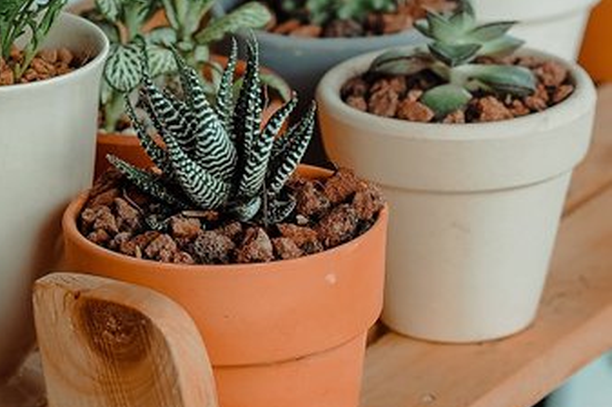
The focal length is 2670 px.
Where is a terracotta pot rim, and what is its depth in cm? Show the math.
Position in the image: (211, 269)
Endpoints: (77, 244), (385, 222)
Apparent size = sqrt((385 - 77)**2 + (244 - 222)**2) = 309 px
True size ~ 9.4 cm
Depth = focal length * true size / apparent size = 2670 * 9.4 / 309 = 81.2 cm
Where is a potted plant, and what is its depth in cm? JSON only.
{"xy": [249, 266], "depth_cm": 78.0}
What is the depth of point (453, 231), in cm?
90.6
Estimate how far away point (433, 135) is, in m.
0.89
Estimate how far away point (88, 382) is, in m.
0.77
